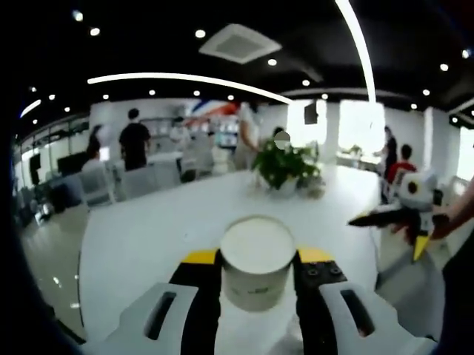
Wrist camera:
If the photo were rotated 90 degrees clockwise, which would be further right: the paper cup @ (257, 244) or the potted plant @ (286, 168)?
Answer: the potted plant
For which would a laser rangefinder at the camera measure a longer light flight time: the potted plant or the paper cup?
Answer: the potted plant
